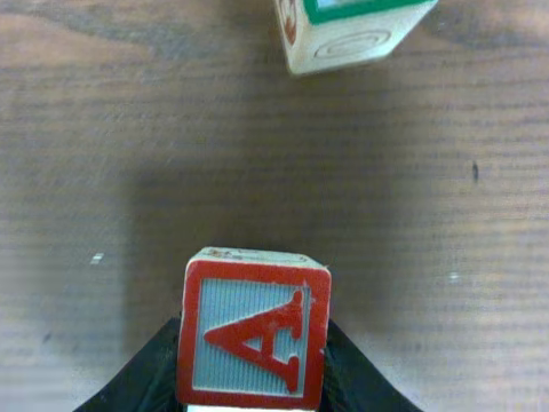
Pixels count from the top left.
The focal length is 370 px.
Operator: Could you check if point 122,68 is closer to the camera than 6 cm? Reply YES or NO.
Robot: NO
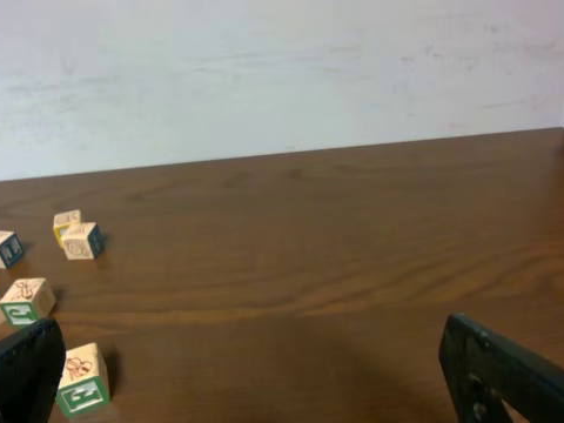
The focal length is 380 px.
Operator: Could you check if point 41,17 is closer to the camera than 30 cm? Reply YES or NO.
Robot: NO
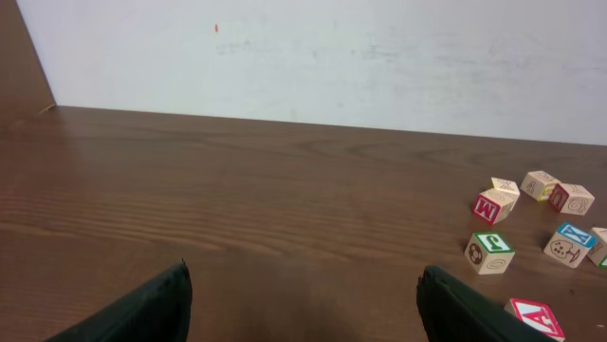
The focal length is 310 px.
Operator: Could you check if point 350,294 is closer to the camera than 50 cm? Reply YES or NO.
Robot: YES
